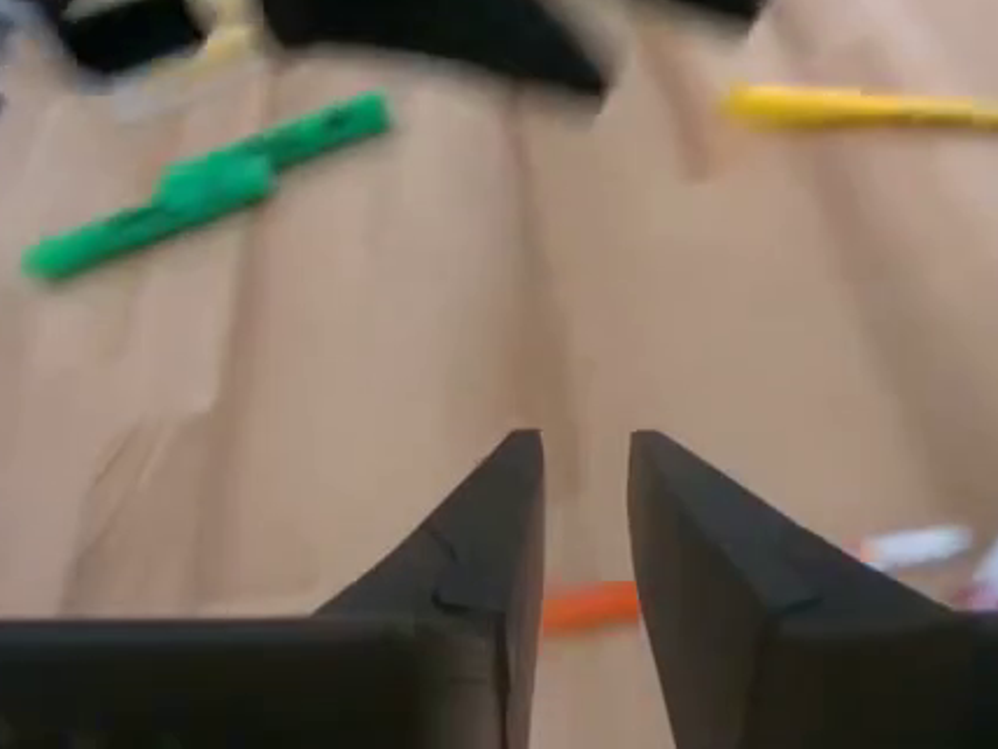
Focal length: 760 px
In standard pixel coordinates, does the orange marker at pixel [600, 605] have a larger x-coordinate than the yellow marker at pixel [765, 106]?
no
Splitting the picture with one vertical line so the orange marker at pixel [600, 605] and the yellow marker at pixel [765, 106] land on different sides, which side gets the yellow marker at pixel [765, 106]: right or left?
right
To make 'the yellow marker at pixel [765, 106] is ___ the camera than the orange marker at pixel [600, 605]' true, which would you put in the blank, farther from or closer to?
farther from
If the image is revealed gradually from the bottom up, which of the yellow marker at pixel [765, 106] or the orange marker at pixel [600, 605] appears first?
the orange marker
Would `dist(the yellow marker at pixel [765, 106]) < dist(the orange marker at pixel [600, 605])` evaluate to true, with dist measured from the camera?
no
